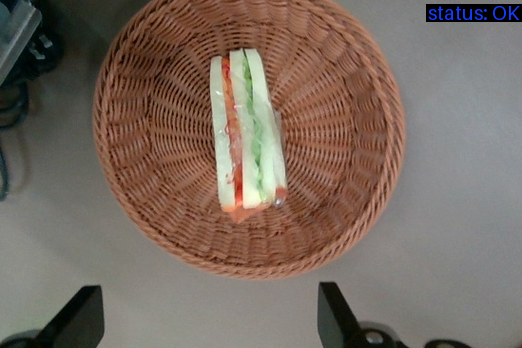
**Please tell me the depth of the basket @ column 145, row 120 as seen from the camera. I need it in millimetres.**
roughly 391 millimetres

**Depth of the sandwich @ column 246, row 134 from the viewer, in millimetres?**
roughly 296 millimetres

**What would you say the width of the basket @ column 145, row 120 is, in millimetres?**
roughly 285 millimetres

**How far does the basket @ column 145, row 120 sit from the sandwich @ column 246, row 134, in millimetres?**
roughly 148 millimetres

